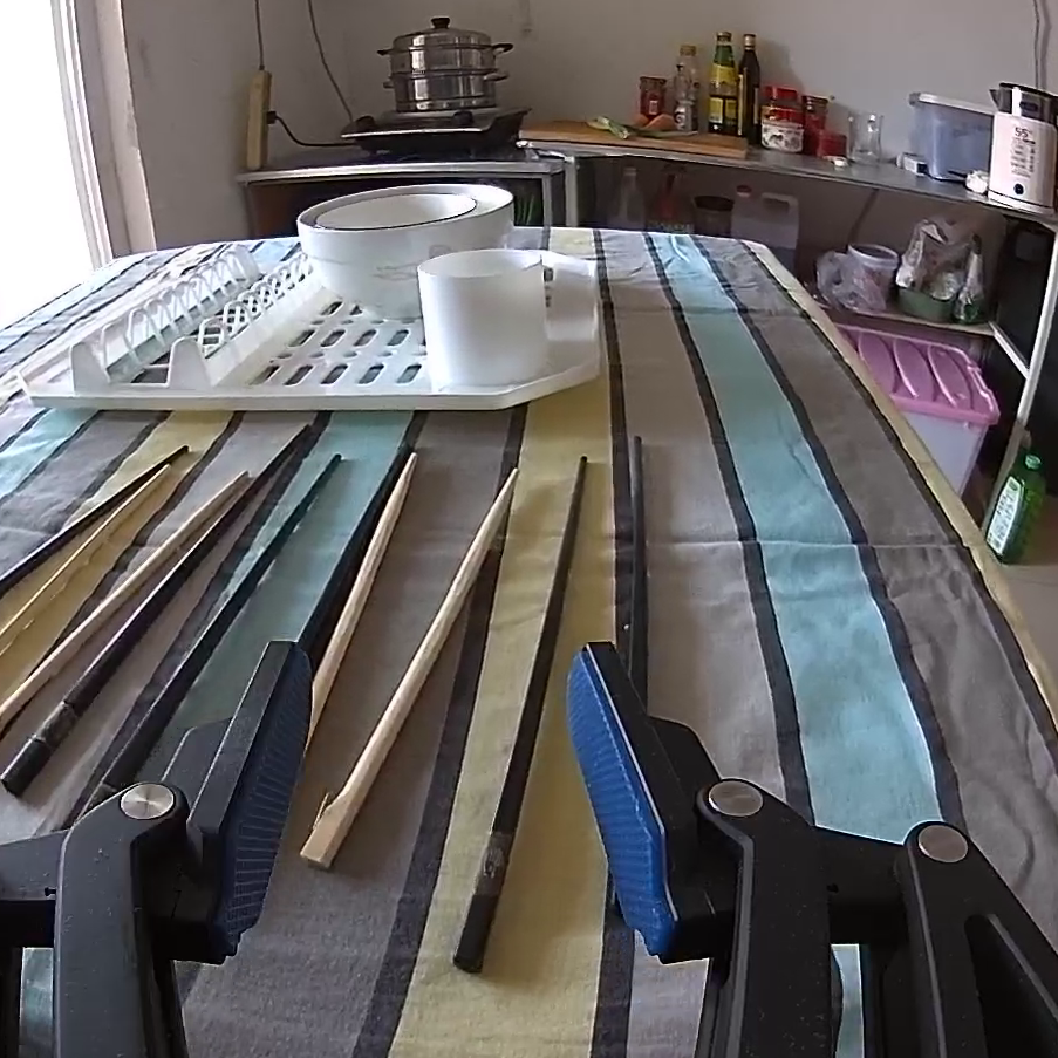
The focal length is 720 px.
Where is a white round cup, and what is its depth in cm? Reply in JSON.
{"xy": [482, 300], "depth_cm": 35.2}
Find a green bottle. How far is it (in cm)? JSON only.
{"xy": [1022, 496], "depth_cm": 110.5}
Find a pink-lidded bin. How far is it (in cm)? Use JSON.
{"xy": [937, 386], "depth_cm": 119.2}
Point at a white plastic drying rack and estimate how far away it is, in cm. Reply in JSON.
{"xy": [136, 348], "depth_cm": 47.6}
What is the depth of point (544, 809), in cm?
18.1
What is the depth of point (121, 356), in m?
0.444
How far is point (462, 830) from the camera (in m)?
0.177
